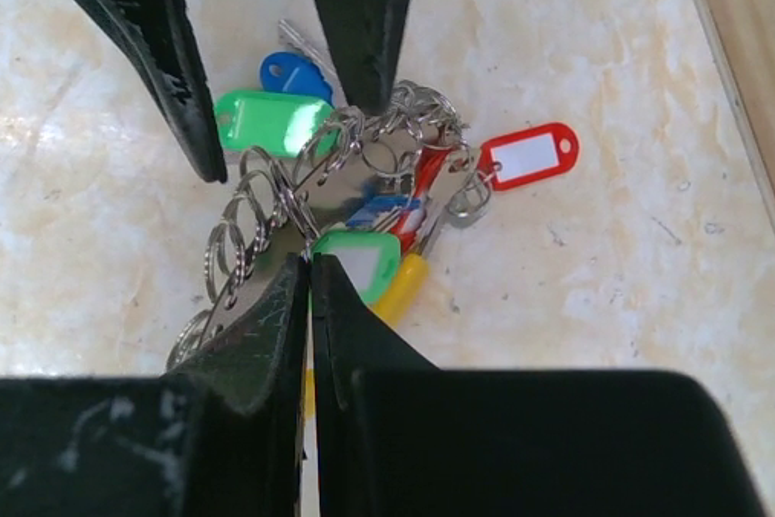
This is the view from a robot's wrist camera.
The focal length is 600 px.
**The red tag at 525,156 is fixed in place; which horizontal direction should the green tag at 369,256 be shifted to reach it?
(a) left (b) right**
b

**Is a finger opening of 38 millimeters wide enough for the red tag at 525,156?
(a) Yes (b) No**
a

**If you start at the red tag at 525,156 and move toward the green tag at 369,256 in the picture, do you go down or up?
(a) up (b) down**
b

